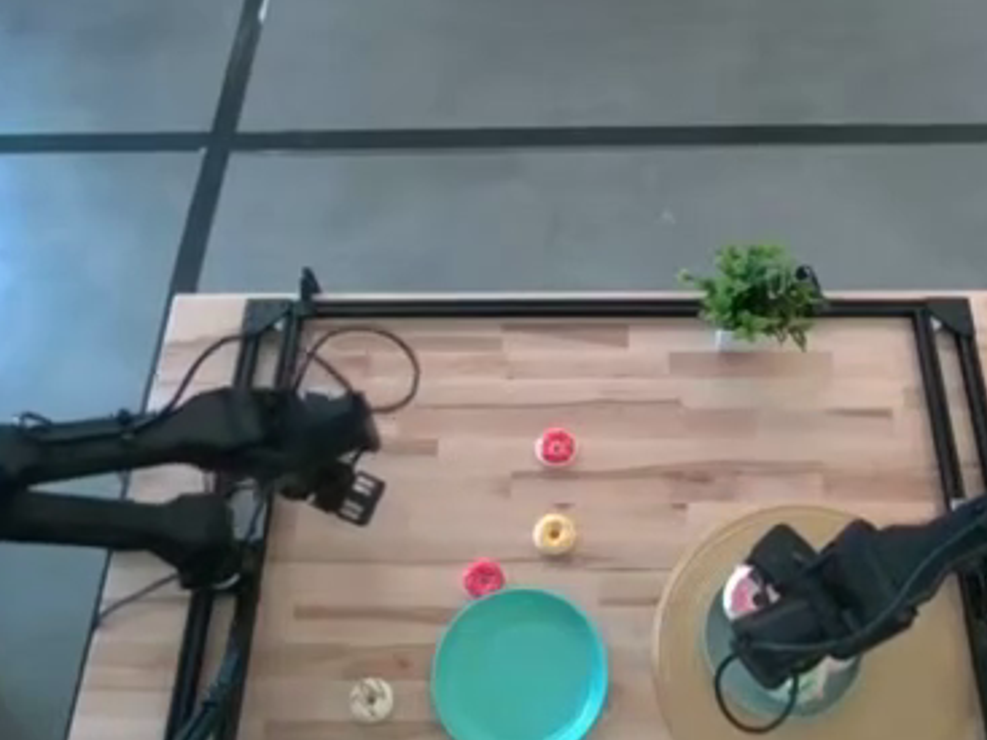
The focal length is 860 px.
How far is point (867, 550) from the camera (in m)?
0.670
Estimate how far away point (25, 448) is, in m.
0.699
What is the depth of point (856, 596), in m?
0.668
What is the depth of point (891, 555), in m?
0.664
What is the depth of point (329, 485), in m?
0.947
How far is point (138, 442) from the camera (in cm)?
73.7
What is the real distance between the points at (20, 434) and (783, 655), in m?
0.656
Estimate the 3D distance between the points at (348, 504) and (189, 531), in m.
0.161
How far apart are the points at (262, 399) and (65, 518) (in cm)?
21.3
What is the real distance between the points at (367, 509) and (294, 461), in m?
0.141
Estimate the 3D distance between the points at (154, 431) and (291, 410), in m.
0.129
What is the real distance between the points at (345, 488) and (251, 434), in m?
0.186
